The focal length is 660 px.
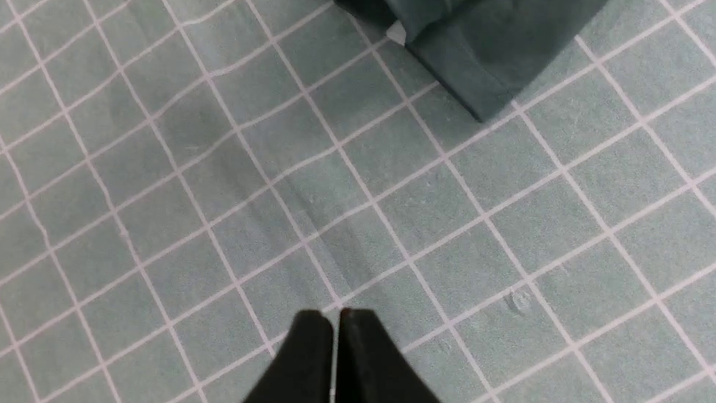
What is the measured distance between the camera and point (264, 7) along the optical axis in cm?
41.0

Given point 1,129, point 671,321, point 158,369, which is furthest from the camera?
point 1,129

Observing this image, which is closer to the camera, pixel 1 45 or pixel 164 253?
pixel 164 253

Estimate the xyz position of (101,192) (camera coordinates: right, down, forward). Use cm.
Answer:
(-16.1, -0.6, 40.9)

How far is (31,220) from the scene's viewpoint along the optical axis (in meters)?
0.414

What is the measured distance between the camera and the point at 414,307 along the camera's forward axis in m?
0.363

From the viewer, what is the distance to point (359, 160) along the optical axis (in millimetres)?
383

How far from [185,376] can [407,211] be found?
159 millimetres

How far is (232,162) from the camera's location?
1.294 ft

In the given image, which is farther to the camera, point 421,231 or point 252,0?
point 252,0

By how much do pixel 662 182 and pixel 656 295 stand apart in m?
0.058

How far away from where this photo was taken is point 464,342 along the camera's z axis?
1.168 feet

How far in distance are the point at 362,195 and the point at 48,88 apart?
0.735 ft

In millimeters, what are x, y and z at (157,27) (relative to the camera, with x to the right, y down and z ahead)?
(-128, -111, 417)

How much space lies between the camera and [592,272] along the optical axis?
35.1cm

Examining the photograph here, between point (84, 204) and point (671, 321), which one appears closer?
point (671, 321)

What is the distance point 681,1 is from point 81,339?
0.391 metres

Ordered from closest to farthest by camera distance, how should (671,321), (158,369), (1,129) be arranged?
1. (671,321)
2. (158,369)
3. (1,129)

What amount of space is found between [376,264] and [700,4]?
222mm

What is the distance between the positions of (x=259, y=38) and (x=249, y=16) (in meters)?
0.017

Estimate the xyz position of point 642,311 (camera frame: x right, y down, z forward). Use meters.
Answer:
(0.142, 0.055, 0.344)

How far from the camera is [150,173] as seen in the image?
405 millimetres

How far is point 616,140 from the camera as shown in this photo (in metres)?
0.361
